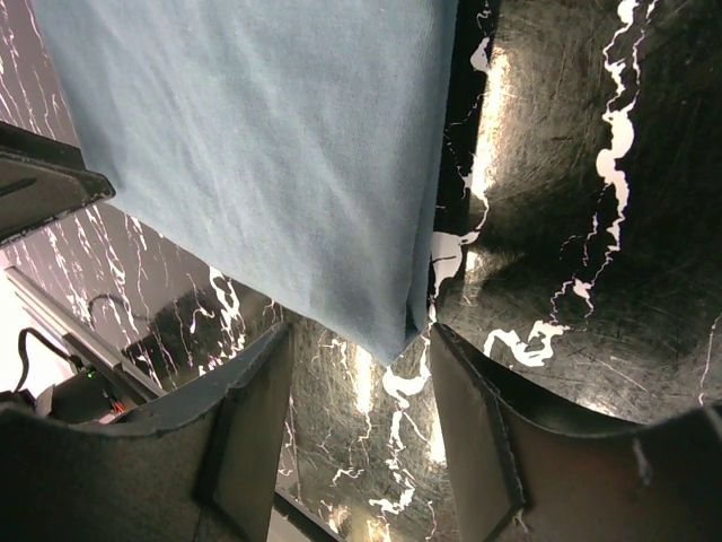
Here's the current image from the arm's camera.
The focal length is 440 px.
Depth to pixel (112, 97), please.
Answer:
0.230 m
Where along the depth axis is pixel (413, 129), counting from the camera?
Answer:
0.129 m
What's nearer the camera in this picture, pixel (267, 105) or pixel (484, 481)?
Answer:
Pixel (484, 481)
Let me check the distance from pixel (413, 129) to pixel (267, 105).
Answer:
0.062 m
Can you measure pixel (701, 355) to pixel (484, 481)?
Answer:
0.078 m
Find the distance between pixel (701, 355) and the camera.
Answer:
0.118 m
